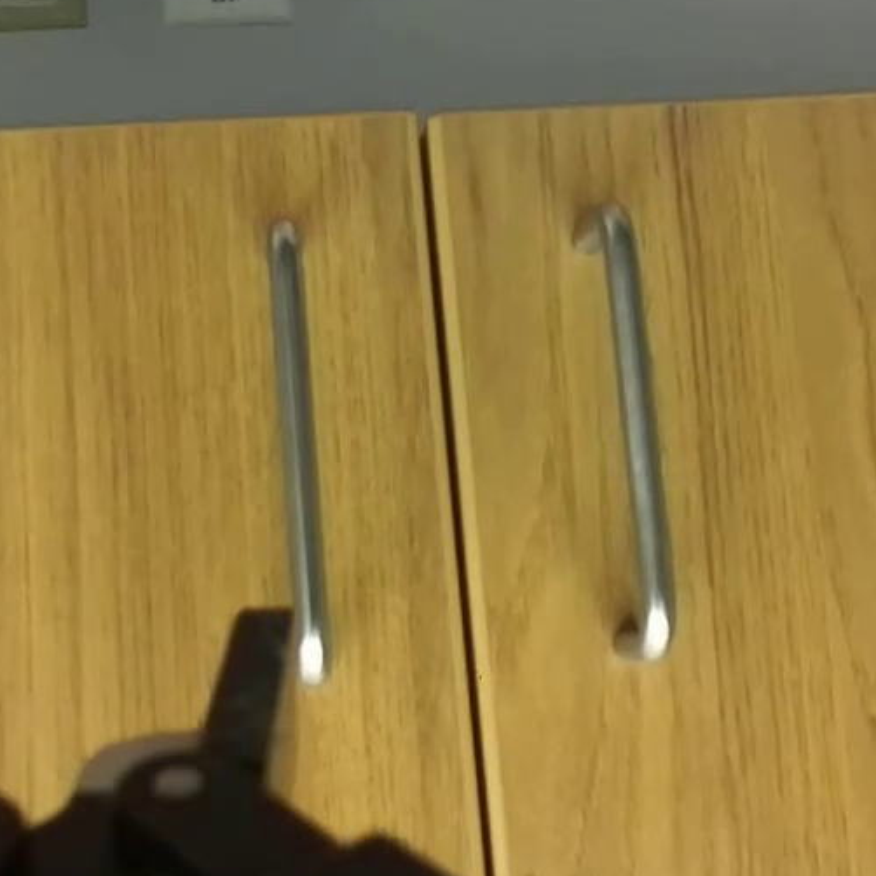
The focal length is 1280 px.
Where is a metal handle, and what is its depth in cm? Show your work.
Position in the image: (608, 231)
Endpoints: (605, 206), (650, 660)
Apparent size = √((650 − 605)² + (660 − 206)²) = 456 px
Physical size ≈ 10.4 cm
Depth = focal length × physical size / apparent size = 1280 × 10.4 / 456 = 29.2 cm
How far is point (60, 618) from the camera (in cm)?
30.1
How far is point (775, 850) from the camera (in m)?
0.306
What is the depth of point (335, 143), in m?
0.321
